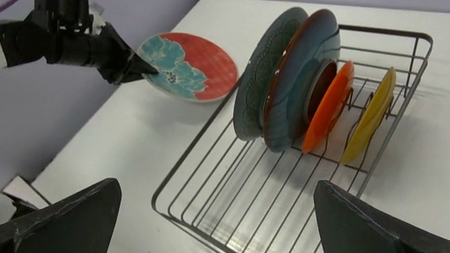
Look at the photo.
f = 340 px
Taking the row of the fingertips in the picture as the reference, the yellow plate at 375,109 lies above it.
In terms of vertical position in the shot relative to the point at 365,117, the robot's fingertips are further down.
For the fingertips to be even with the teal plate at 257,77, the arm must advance 0.269 m.
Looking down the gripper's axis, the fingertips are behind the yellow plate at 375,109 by 0.222 m.
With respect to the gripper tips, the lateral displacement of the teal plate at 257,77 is 0.041 m to the right.
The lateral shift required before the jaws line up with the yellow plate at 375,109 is 0.186 m to the right.
